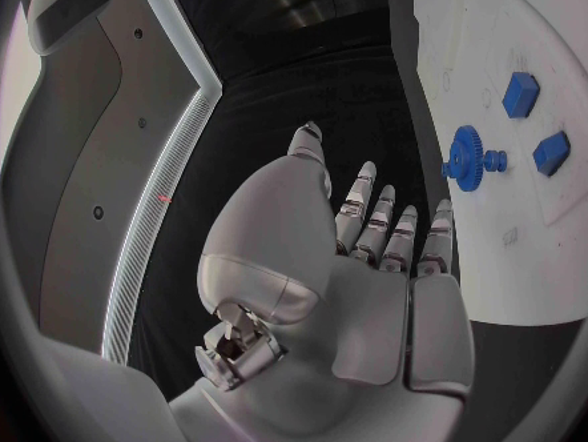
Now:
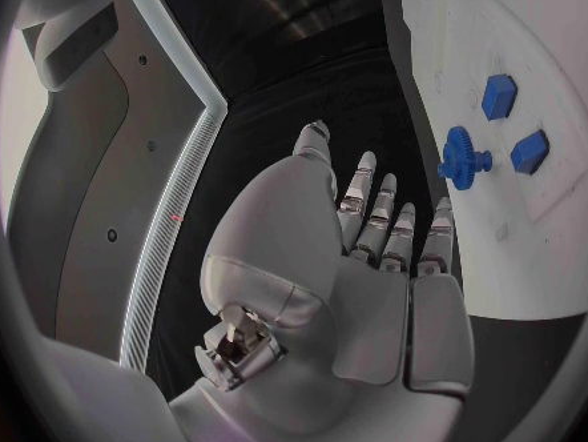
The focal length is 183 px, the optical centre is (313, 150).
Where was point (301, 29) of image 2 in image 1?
[301, 18]
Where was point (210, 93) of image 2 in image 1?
[205, 74]
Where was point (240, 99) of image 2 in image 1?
[235, 82]
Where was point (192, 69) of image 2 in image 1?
[188, 48]
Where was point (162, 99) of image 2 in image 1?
[156, 75]
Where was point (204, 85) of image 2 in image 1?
[199, 65]
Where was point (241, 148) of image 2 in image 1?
[234, 132]
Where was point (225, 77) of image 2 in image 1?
[221, 59]
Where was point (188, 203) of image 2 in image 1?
[176, 184]
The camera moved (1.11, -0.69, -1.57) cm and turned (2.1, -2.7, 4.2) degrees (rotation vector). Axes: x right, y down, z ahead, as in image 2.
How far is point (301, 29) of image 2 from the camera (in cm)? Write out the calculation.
In image 1: (301, 18)
Lens distortion: too large to triangulate
Estimated depth: about 99.8 cm
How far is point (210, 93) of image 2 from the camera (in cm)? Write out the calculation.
In image 1: (205, 74)
Lens distortion: too large to triangulate
Estimated depth: about 135.2 cm
